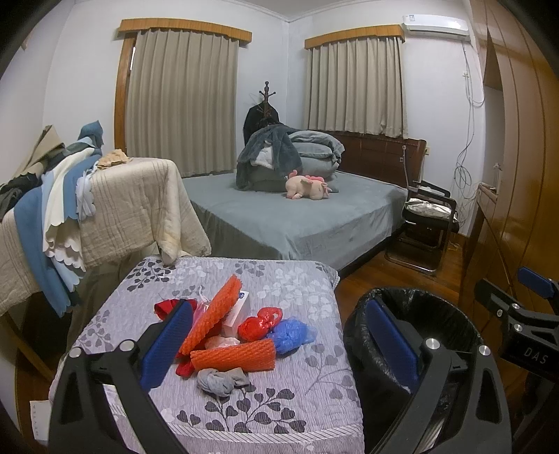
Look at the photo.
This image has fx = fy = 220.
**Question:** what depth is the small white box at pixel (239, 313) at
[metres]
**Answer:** 0.375 metres

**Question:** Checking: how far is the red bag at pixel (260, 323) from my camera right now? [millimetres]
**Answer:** 360 millimetres

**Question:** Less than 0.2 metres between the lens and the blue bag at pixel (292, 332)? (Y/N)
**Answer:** N

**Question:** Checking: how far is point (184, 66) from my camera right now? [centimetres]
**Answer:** 177.4 centimetres

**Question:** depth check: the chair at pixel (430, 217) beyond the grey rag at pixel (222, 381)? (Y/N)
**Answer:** Y

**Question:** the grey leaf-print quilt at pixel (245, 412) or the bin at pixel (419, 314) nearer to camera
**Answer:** the grey leaf-print quilt

